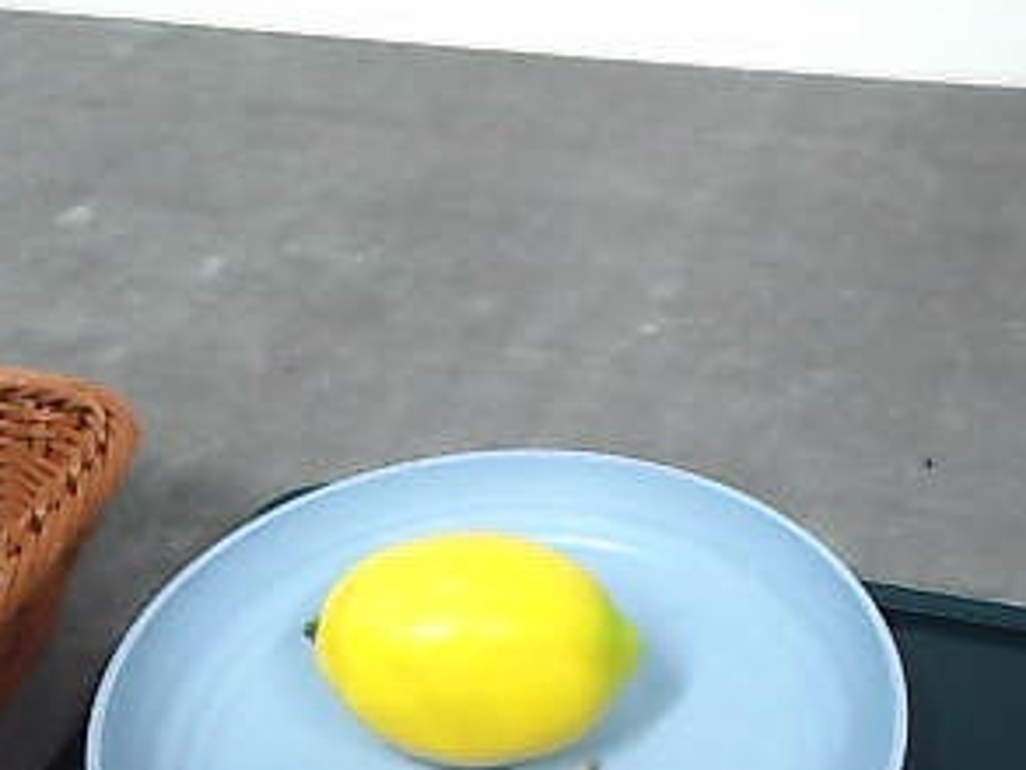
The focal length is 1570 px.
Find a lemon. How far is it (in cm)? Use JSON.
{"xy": [474, 652], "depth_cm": 36.2}
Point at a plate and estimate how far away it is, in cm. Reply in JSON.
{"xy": [772, 719], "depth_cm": 39.7}
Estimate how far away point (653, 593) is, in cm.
43.5
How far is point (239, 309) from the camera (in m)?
0.59
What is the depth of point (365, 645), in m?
0.37
